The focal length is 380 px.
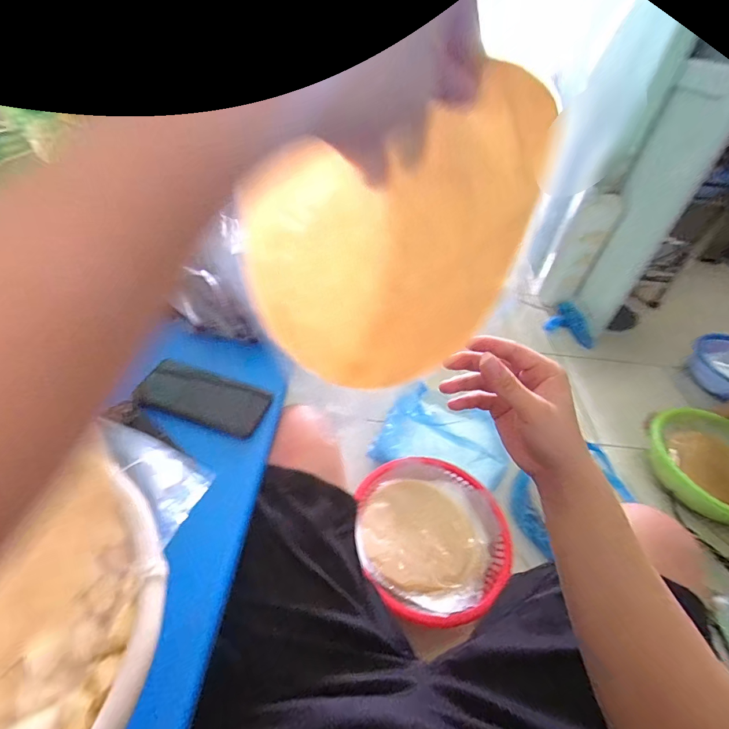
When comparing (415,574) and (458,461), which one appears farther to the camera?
(458,461)

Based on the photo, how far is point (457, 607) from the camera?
702mm

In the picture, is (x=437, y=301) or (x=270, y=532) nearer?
(x=437, y=301)

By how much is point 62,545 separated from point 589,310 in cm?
191.7

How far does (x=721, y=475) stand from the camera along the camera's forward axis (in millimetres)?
1080

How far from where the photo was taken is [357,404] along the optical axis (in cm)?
103.7

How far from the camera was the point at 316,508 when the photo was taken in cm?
45.3

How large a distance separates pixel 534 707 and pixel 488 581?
1.423 feet

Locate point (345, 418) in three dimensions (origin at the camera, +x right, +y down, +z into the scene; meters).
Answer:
(-0.052, 0.148, 1.044)

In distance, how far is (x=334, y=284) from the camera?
0.783ft

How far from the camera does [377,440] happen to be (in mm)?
1038

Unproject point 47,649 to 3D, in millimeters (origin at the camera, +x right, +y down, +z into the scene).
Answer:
(-206, 186, 248)

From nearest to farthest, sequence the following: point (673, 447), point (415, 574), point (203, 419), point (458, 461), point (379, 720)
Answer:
point (379, 720)
point (203, 419)
point (415, 574)
point (458, 461)
point (673, 447)

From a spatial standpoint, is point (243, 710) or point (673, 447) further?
point (673, 447)

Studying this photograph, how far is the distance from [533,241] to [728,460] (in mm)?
1193

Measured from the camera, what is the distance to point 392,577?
73.2 centimetres

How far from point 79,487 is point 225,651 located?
0.690 feet

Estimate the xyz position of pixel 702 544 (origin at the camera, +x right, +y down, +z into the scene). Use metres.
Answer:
(0.802, 0.426, 0.903)

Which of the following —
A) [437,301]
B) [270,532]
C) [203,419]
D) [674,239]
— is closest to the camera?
[437,301]

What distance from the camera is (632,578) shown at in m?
0.31

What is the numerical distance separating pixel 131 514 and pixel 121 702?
11.7cm

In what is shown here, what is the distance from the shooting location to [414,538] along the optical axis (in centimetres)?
78.6

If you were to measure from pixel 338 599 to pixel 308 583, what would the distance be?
0.04 m
